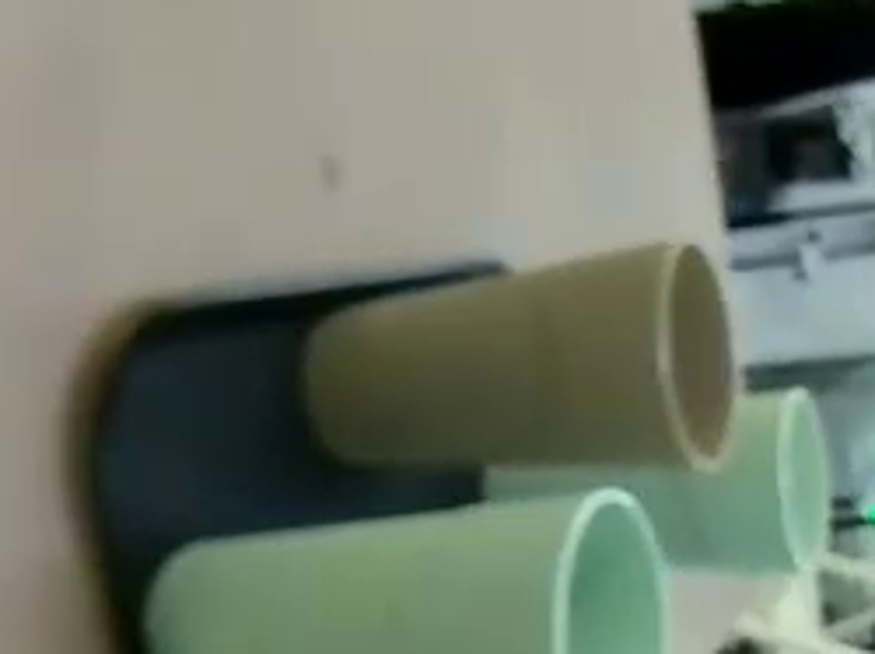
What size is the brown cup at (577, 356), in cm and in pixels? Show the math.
Real size ≈ 16.9 cm
Endpoints: (306, 356), (733, 356)
Size in pixels = 733 - 306 = 427 px
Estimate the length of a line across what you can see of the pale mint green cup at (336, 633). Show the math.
Real size ≈ 17.4 cm
Endpoints: (145, 633), (666, 633)
Size in pixels = 666 - 145 = 521 px
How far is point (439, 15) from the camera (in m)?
0.625
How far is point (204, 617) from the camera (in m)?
0.397
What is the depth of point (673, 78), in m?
0.969
